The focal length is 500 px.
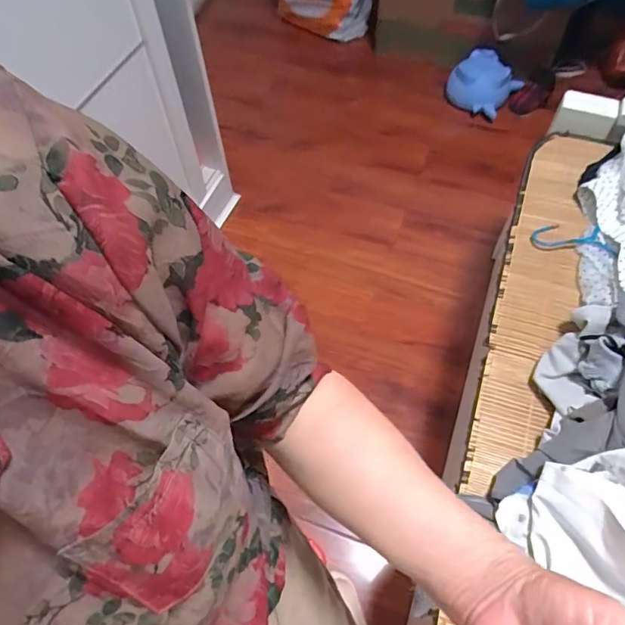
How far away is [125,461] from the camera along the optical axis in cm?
23.6

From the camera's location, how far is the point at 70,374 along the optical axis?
20.2cm

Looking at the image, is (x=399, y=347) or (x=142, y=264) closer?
(x=142, y=264)

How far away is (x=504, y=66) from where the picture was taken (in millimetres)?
1674

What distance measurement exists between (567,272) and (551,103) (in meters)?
1.309

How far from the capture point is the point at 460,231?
4.371ft

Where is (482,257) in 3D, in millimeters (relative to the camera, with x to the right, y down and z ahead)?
(437, -141, 1272)

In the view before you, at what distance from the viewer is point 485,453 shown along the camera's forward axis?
66.2 centimetres

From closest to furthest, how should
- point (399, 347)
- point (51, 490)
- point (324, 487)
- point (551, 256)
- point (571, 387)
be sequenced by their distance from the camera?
1. point (51, 490)
2. point (324, 487)
3. point (571, 387)
4. point (551, 256)
5. point (399, 347)

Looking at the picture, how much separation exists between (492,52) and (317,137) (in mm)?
711

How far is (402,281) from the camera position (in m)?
1.308

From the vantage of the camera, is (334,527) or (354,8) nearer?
(334,527)

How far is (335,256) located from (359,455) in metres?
0.995

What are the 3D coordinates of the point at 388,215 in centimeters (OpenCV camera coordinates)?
(21.8, -27.8, 142.2)

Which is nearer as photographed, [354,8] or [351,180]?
[351,180]

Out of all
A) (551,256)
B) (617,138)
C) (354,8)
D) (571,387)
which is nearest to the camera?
(571,387)

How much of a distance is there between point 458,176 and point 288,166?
53.3 cm

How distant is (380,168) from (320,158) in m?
0.183

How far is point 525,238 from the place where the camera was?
2.802ft

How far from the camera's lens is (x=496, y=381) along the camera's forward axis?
0.719m

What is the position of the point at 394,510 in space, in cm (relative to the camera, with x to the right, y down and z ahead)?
(5.4, 13.1, 32.6)

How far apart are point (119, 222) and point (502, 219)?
1.426m

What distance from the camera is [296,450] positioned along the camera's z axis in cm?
37.1
